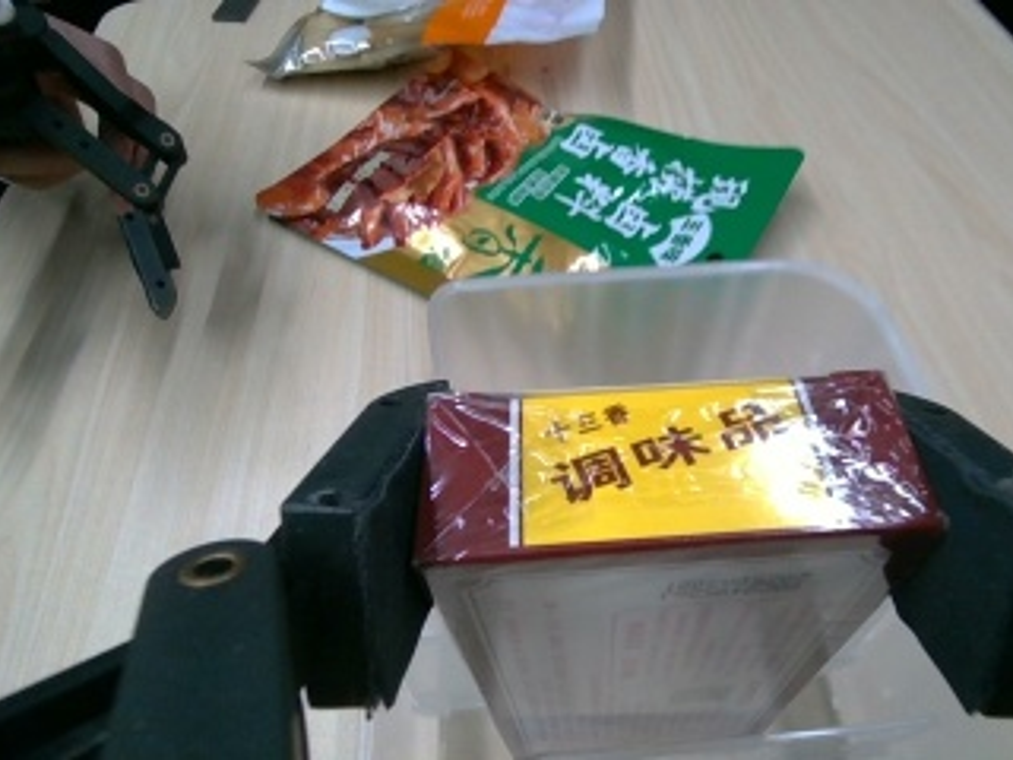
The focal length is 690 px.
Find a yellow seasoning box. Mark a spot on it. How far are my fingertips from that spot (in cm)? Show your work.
Where the fingertips would meet: at (639, 420), depth ≈ 11.2 cm
Yellow seasoning box: at (672, 530), depth ≈ 6.6 cm
Forward = object depth - fingertip depth = 6.6 - 11.2 = -4.6 cm
Right of the fingertips ≈ 0.0 cm
Down from the fingertips ≈ 0.8 cm
Distance = √(forward² + right² + down²) = √((-4.6)² + 0.0² + 0.8²) = 4.7 cm
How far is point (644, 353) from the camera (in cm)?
21.6
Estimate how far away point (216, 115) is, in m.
0.39
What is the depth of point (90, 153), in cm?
25.3
